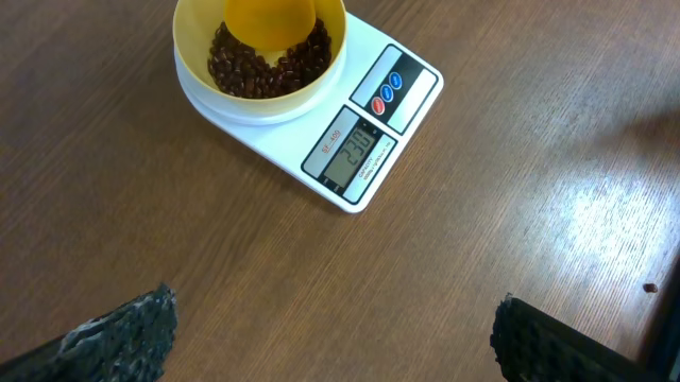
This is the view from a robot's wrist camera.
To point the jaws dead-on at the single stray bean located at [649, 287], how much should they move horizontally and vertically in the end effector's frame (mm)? 262 mm right; 128 mm down.
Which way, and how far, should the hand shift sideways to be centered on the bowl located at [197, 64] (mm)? 107 mm left.
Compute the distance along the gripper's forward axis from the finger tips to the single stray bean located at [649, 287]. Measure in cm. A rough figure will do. Approximately 15 cm.
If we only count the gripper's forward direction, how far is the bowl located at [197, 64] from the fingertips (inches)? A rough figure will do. Approximately 8 in.
